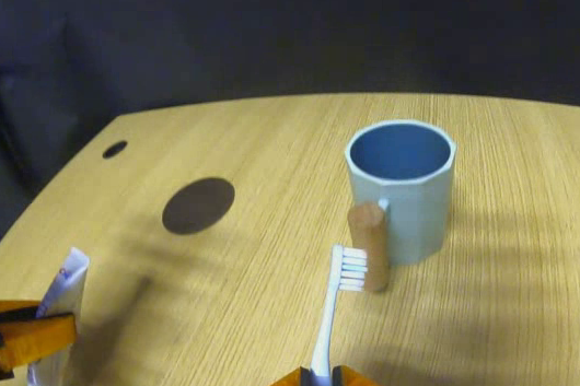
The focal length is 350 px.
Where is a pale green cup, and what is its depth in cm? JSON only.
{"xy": [402, 188], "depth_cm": 21.5}
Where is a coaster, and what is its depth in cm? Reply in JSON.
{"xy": [198, 205], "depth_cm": 41.7}
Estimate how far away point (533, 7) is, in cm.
27.5
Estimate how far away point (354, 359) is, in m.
0.244
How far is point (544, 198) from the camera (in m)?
0.307
